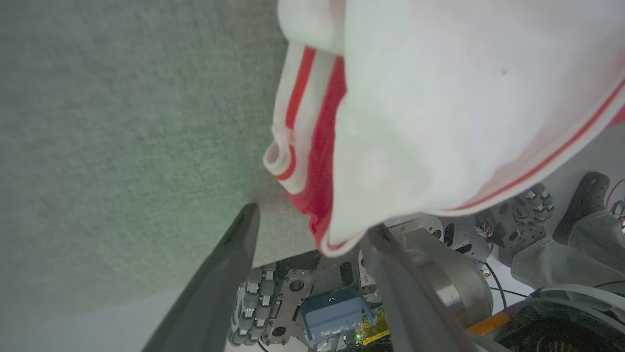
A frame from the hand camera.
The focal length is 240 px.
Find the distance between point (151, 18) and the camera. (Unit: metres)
0.067 m.
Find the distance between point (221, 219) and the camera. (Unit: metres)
0.112 m.
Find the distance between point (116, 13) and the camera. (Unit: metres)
0.063 m.
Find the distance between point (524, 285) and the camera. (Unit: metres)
0.668 m.
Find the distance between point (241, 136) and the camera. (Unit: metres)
0.095 m.
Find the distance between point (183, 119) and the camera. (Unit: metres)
0.085 m.
